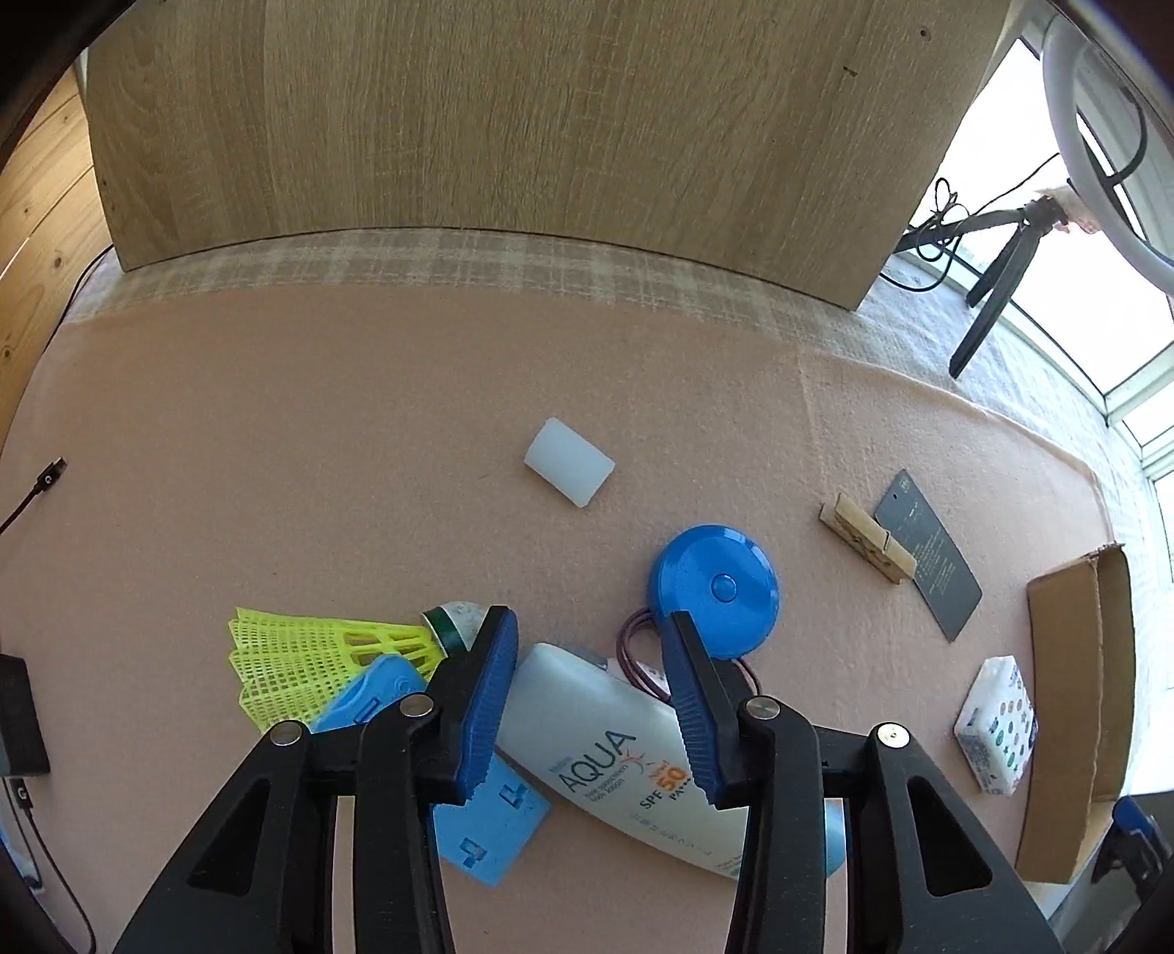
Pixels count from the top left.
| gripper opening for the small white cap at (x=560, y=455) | 2.0 cm |
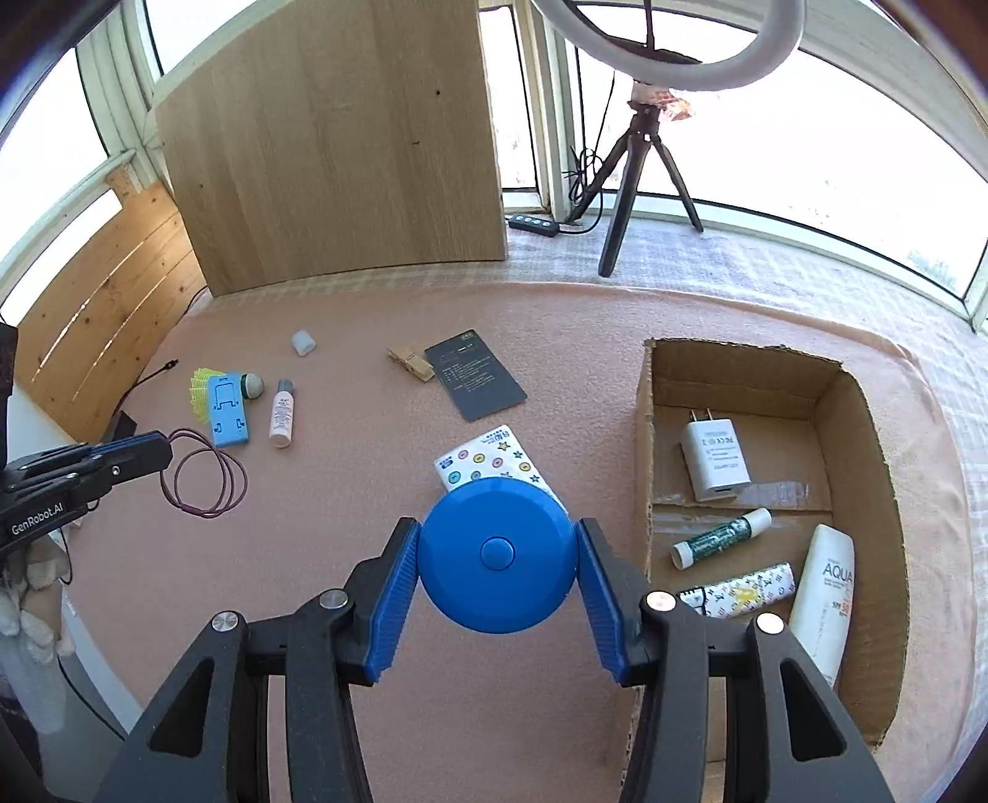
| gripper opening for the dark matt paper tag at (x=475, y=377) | 4.9 cm |
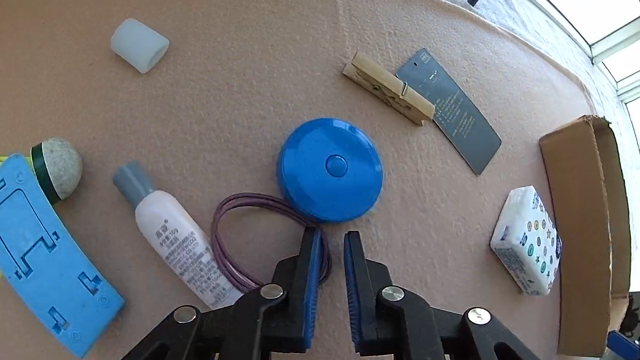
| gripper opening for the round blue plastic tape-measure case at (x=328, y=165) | 4.9 cm |
